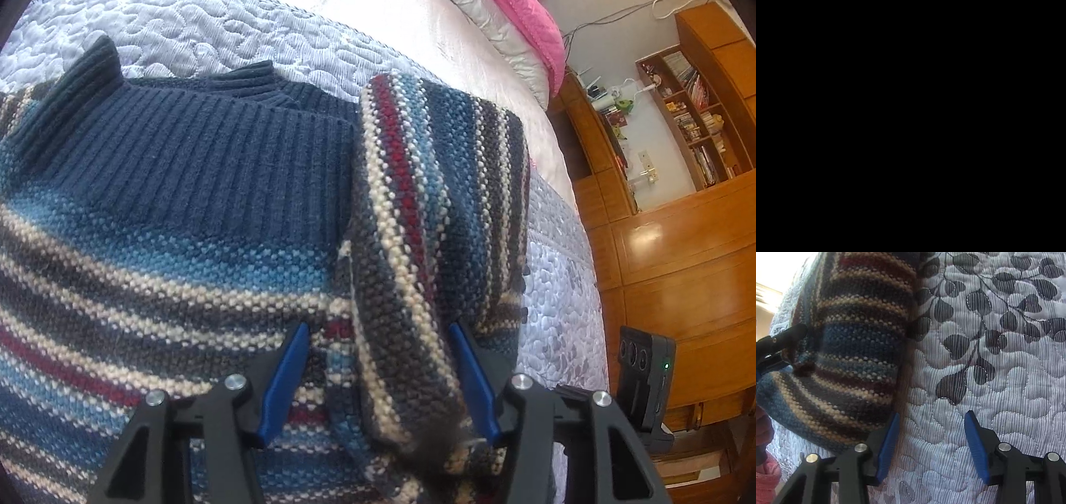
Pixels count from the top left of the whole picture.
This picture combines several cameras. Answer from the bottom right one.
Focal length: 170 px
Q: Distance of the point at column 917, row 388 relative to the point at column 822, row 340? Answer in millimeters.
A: My estimate is 99 mm.
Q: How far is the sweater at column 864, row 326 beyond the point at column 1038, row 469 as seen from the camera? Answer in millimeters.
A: The gap is 69 mm.
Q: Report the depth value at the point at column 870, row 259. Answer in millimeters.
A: The point at column 870, row 259 sits about 112 mm away.
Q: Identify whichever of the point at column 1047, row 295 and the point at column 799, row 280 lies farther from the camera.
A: The point at column 799, row 280, by depth.
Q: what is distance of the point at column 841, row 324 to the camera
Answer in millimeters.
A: Estimated at 128 mm.
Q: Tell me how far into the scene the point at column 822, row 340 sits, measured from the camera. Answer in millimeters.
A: That's 142 mm.
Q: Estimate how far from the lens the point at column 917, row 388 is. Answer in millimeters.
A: Depth: 146 mm.
